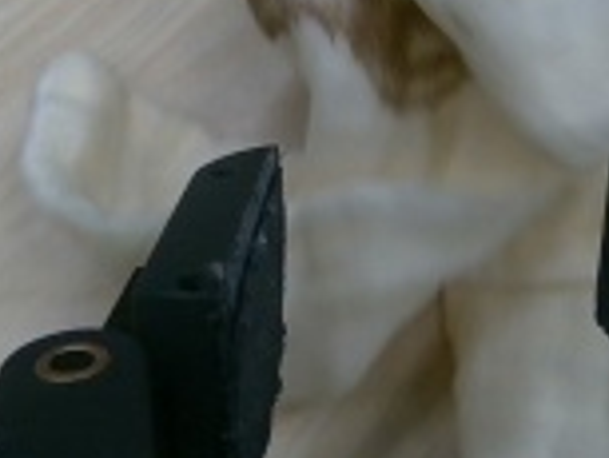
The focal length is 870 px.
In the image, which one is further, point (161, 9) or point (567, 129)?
point (161, 9)

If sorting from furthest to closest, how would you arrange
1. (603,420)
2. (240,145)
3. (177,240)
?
1. (240,145)
2. (603,420)
3. (177,240)

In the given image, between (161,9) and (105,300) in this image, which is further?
(161,9)

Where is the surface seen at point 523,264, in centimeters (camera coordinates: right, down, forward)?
(3.3, 0.5, 12.8)

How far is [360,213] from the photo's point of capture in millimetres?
110

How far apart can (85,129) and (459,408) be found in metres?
0.081

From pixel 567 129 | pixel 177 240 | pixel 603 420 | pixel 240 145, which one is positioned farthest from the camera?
pixel 240 145

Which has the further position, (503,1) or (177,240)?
(503,1)

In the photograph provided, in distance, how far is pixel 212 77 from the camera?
16.3 centimetres

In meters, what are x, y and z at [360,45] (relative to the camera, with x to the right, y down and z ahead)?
(0.008, -0.025, 0.116)

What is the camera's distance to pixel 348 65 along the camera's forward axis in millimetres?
120

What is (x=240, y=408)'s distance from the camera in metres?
0.075

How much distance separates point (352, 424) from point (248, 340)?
0.201ft

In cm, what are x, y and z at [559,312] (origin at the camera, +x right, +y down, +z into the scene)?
(3.8, 1.2, 12.7)

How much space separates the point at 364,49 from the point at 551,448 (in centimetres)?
6.6

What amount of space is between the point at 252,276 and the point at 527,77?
0.046 meters

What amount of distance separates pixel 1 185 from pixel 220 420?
97mm

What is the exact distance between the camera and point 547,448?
13.1cm

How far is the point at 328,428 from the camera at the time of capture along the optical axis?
0.439 feet

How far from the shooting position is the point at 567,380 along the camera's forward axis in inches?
5.09

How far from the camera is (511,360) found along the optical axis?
13.4cm

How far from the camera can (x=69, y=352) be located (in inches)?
2.82
